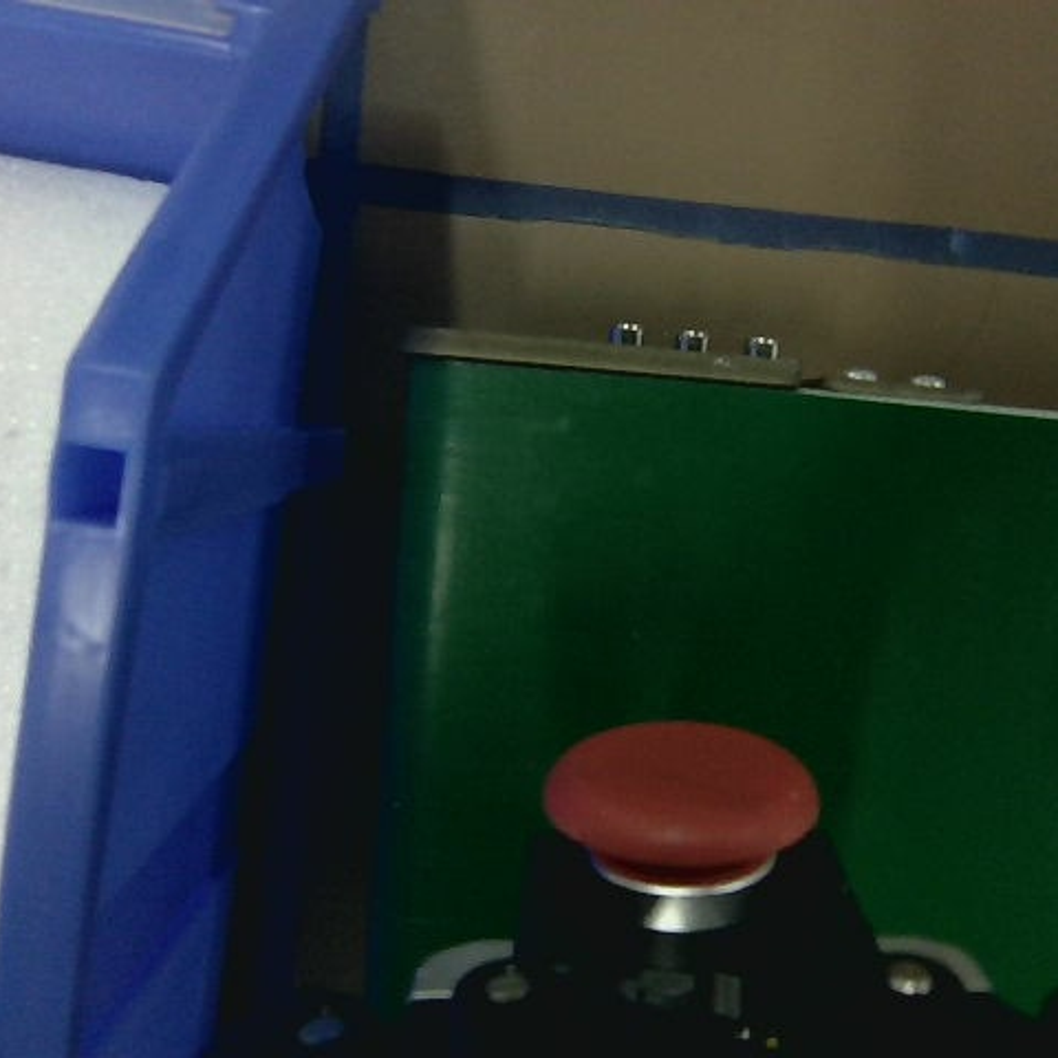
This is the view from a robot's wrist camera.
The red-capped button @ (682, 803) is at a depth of 0.134 m.
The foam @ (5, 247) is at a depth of 0.235 m.
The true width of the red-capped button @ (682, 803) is 0.038 m.
